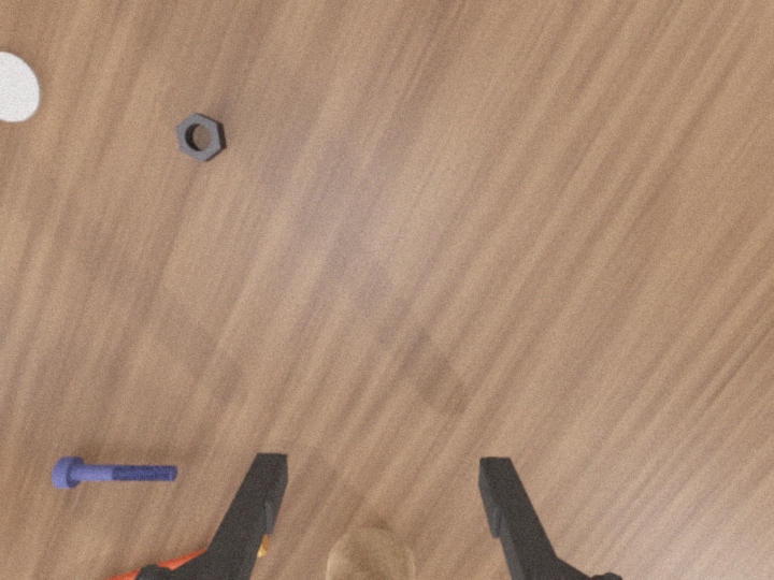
Q1. Is the nut at (188, 141) left or right of the robot hand?
a. right b. left
A1. b

Q2. Required end-effector translation to the bolt at (80, 469)?
a. 115 mm to the right / 8 mm down / 11 mm forward b. 115 mm to the left / 8 mm down / 11 mm forward
A2. b

Q3. How far would the fingers have to move in a straight line to touch the coin at (18, 88)?
a. 171 mm b. 259 mm
A3. a

Q4. What does the arm have to do, in the gripper's frame, to bring its fingertips to the surface at (294, 547)?
a. 37 mm to the right / 49 mm up / 18 mm forward b. 37 mm to the right / 49 mm down / 18 mm forward c. 37 mm to the left / 49 mm up / 18 mm forward d. 37 mm to the left / 49 mm down / 18 mm forward
A4. d

